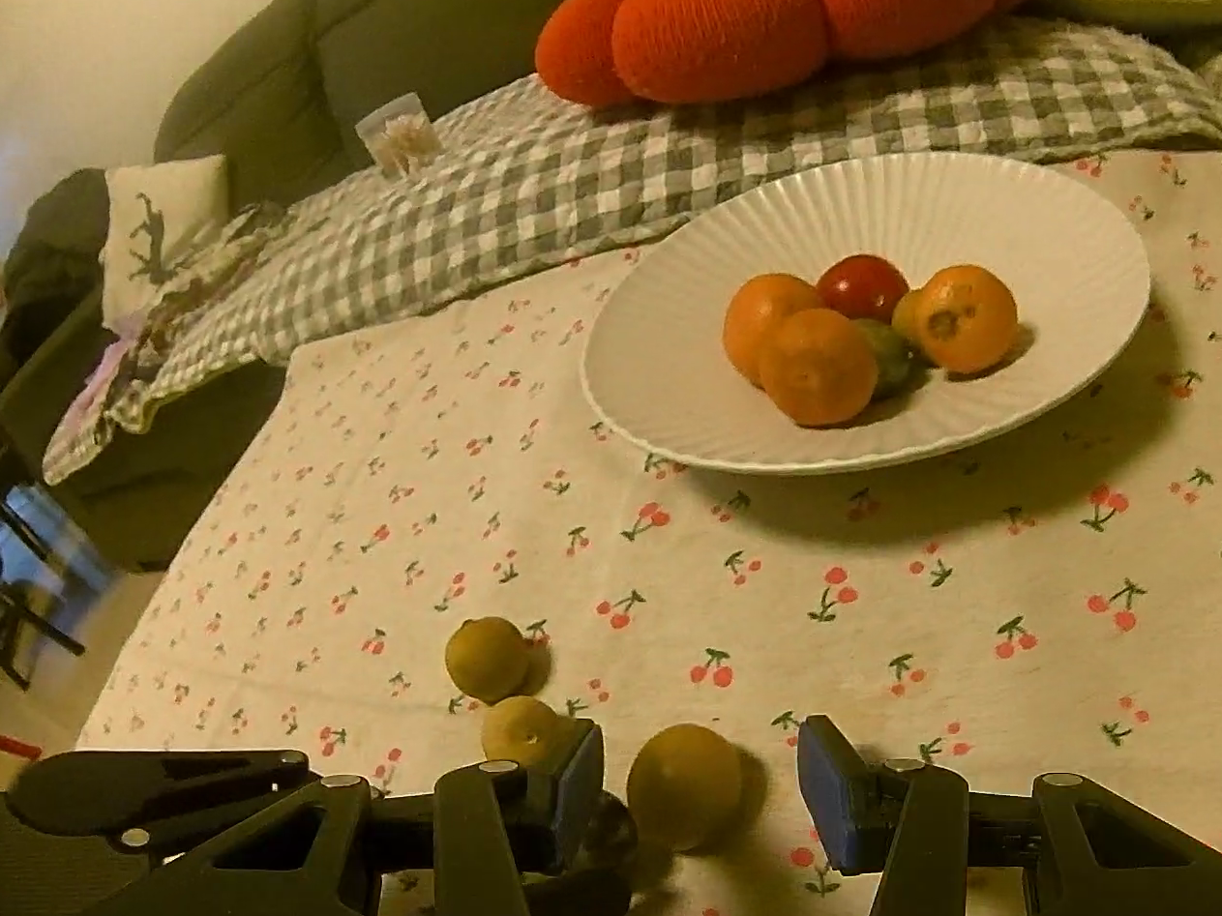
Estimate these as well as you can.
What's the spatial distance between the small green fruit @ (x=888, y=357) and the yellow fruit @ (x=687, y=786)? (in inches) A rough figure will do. 6 inches
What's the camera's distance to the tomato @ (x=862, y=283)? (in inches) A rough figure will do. 10 inches
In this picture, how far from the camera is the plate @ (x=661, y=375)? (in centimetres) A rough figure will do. 26 centimetres
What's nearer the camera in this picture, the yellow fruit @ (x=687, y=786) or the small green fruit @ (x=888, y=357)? The yellow fruit
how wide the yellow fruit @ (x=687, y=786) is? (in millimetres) 30 millimetres
